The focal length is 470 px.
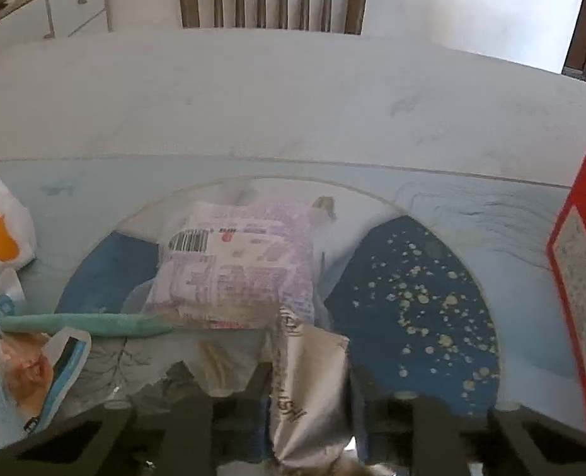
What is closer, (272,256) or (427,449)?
(427,449)

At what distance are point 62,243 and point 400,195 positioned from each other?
23.1cm

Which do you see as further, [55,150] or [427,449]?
[55,150]

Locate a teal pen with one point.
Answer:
(85, 322)

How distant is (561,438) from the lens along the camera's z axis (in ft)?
0.227

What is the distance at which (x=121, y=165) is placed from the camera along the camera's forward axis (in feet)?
1.126

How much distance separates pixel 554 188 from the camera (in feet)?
1.122

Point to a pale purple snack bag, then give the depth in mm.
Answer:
(235, 275), 215 mm

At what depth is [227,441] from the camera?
0.093 m

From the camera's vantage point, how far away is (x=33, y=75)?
0.485 meters

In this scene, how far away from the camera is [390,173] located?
13.45 inches

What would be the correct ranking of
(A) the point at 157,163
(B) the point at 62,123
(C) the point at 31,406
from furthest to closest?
(B) the point at 62,123 → (A) the point at 157,163 → (C) the point at 31,406

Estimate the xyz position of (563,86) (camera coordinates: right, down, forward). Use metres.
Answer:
(0.343, -0.200, 0.508)

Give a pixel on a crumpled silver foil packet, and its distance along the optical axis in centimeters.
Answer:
(305,357), 13.0 centimeters

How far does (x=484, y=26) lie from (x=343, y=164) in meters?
1.035

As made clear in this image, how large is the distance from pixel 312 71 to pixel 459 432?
1.467ft

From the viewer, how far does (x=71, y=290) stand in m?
0.253

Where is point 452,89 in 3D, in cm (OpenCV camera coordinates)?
(16.6, -15.9, 45.9)

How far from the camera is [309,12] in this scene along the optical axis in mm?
1092

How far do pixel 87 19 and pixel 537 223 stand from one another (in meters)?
1.134
